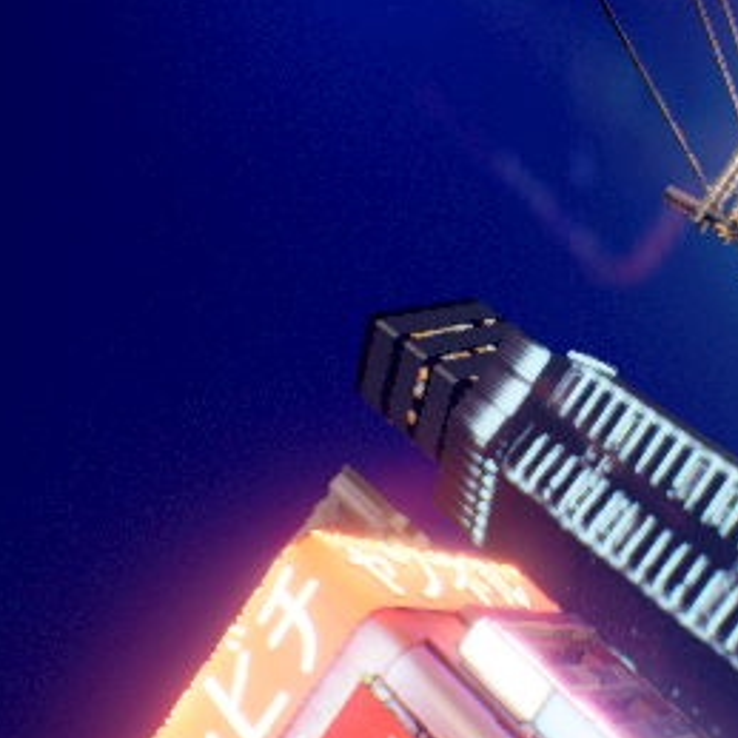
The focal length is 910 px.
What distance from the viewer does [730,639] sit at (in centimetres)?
7157

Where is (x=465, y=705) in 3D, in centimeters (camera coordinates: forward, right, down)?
(2740, 313, 997)

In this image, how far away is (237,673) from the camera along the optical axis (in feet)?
105

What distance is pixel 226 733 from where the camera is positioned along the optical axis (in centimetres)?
3185

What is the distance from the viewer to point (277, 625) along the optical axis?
3183cm

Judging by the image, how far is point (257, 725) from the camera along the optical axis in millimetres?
31075

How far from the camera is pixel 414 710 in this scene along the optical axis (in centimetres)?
2800

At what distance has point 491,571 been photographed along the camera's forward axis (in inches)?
1597

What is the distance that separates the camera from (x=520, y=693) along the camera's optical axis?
1097 inches

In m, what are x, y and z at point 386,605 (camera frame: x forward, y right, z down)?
(30.32, 0.89, 7.63)

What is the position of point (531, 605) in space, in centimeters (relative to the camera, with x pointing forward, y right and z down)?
(3977, 742, 1040)

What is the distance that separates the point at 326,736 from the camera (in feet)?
93.7
